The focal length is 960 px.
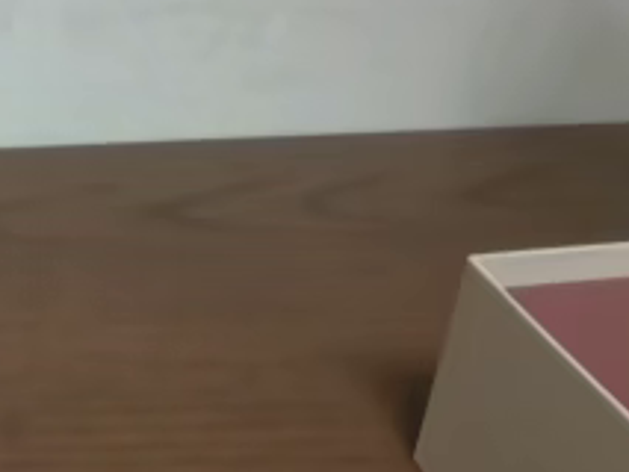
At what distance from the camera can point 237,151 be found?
0.621 m

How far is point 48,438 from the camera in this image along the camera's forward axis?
36.0cm

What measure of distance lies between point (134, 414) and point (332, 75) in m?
0.317

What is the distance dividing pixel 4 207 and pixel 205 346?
16.1cm

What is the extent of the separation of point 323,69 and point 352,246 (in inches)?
5.72

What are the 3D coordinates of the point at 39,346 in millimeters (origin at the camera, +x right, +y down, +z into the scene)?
(-121, 49, 409)

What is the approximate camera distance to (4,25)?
53.7 centimetres

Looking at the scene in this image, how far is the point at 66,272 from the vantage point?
466 mm

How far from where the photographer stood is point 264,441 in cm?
38.3

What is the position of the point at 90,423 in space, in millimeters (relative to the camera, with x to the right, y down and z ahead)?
(-90, 75, 372)

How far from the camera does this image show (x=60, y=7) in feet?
1.786

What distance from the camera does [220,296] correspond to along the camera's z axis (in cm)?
47.0

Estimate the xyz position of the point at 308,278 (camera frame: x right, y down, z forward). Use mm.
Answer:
(-5, 22, 498)

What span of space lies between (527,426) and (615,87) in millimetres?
458

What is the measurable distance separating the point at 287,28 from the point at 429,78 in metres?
0.110

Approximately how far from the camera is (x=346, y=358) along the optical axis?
0.443 metres

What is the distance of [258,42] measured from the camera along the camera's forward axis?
604 millimetres

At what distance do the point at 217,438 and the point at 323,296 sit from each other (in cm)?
12.5
